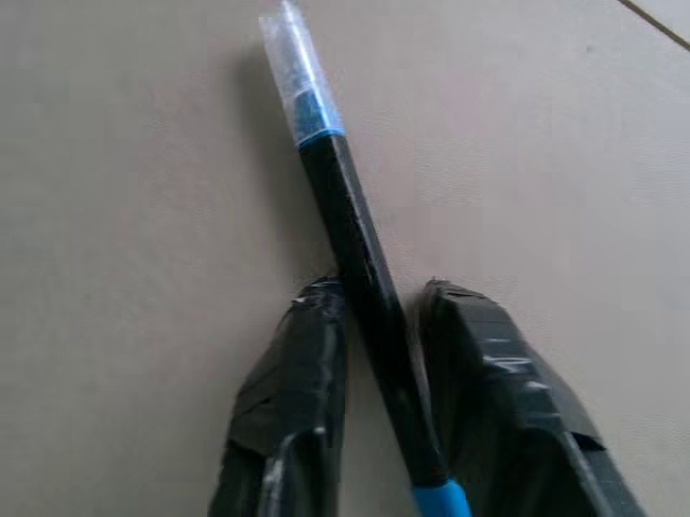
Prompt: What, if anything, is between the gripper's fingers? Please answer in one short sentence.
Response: A black pen-like stick with blue parts and a clear end is between the fingers.

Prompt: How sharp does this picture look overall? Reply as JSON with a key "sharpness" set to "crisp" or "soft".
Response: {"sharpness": "soft"}

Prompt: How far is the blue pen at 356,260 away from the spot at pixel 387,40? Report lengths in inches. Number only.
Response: 2.4

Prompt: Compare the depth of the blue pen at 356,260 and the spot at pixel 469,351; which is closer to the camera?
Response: spot at pixel 469,351

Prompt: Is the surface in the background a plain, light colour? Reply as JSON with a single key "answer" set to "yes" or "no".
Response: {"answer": "yes"}

